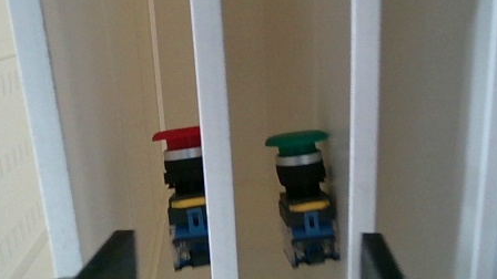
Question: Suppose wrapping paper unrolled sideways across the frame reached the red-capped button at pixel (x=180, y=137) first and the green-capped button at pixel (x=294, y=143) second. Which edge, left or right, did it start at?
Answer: left

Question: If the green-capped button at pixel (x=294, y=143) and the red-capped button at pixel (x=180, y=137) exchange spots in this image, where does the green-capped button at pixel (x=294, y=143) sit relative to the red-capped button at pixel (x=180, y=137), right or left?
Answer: left

